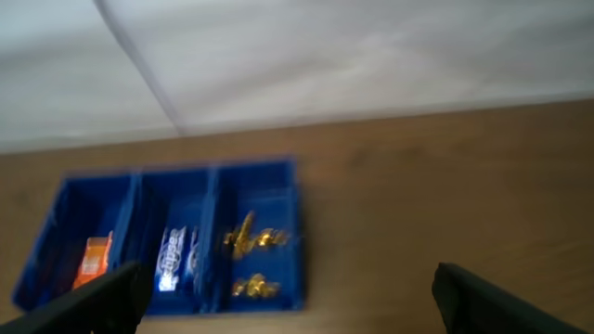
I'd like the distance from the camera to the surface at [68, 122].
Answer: I'd say 18.7 inches.
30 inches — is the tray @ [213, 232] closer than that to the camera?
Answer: Yep.
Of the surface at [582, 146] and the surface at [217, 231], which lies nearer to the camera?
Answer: The surface at [217, 231] is nearer.
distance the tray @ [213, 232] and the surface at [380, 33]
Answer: Roughly 11.7 inches in a straight line.
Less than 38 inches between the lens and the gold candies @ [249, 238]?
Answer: Yep.
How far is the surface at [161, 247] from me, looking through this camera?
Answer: 15.0 inches or so.
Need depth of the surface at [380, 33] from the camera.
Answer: That's 14.1 inches.
